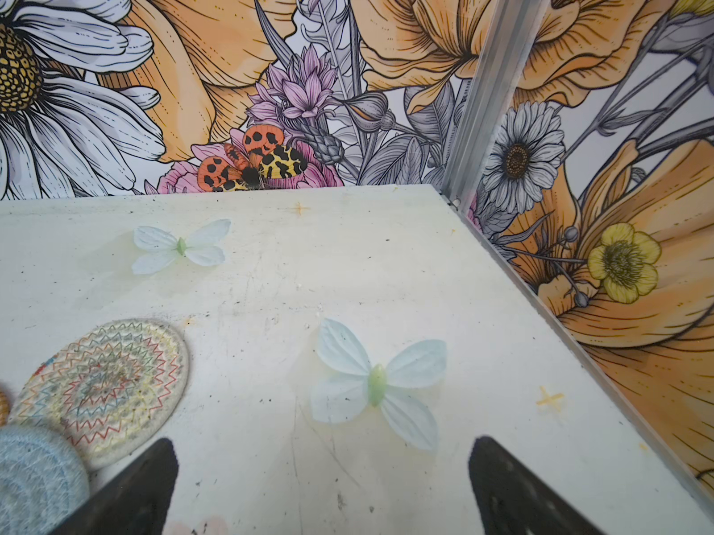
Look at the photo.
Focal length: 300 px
<question>Where along the depth axis is the cream stitched round coaster @ <102, 389>, counting from the camera? No need to be exact. Tell me briefly.</question>
<answer>Depth: 18 cm.</answer>
<question>Tell me the distance from the camera to pixel <306, 117>. No need to be exact. Answer in a sentence.</question>
<answer>It's about 40 cm away.</answer>
<question>Is pixel <497, 317> more remote from the camera than pixel <383, 184>? True or false?</question>
<answer>False.</answer>
<question>Where along the depth axis is pixel <529, 26>, counting from the camera? No need to be exact. Answer in a sentence.</question>
<answer>It's 37 cm away.</answer>
<question>Pixel <169, 283> is less than 60 cm from camera, true? True or false?</question>
<answer>True.</answer>
